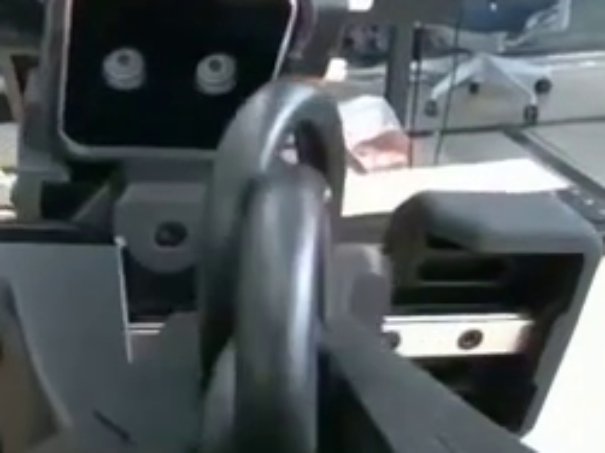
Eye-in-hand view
Please tell me the depth of the spot at pixel [565, 401] as seen from the camera. Give it in metres. Digits only.
Answer:
0.487
is the camera less than 0.094 meters away from the spot at pixel [473, 374]
Answer:
no
How much distance separates the camera from the spot at pixel [271, 304], in metres? Digits only.
Answer:
0.084
distance from camera to the spot at pixel [336, 338], in metres? Digits only.
Answer:
0.095
Tell me the distance from the viewpoint to the spot at pixel [357, 389]. Give it in metres. Digits only.
Answer:
0.081
Please compute the straight-line distance between the spot at pixel [473, 374] and the spot at pixel [565, 401]. Give it in metres. Digits only.
Answer:
0.345
What's the z-distance of the spot at pixel [133, 432] from the camera, in metres? Digits only.
Answer:
0.068
